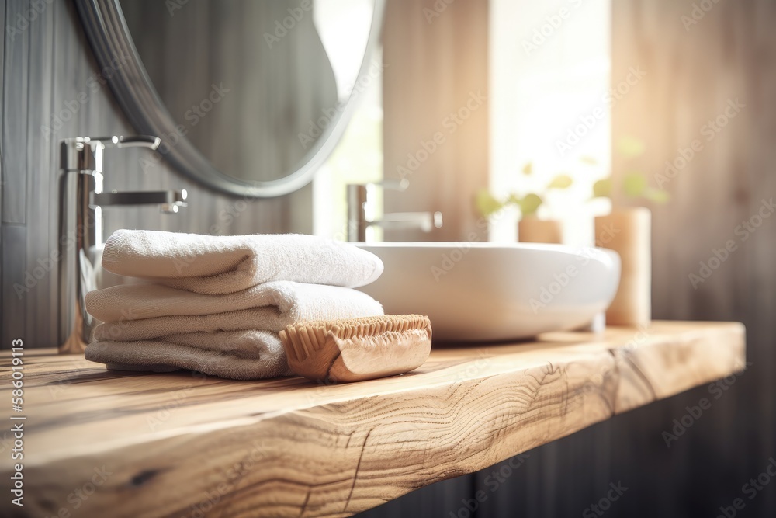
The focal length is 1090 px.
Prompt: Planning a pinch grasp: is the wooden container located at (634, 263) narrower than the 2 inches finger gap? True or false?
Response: False.

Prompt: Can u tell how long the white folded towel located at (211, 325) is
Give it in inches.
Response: 10.6 inches.

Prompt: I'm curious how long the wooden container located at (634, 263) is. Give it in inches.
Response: 7.5 inches.

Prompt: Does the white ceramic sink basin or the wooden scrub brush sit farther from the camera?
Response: The white ceramic sink basin.

